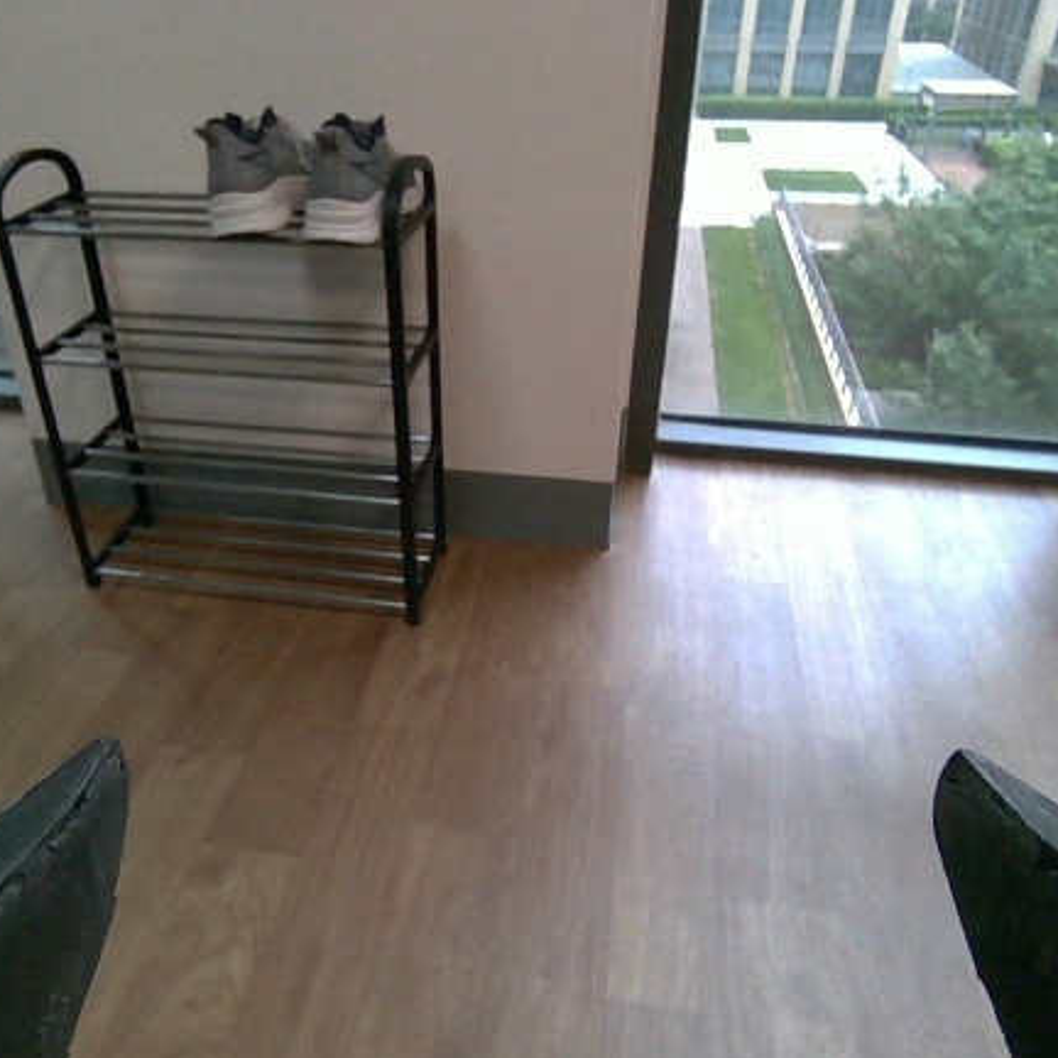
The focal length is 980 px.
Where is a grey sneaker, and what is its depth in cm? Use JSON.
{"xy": [260, 165], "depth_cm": 104.8}
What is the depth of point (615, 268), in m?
1.226
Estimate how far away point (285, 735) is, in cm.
113.8
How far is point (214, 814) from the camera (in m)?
1.036
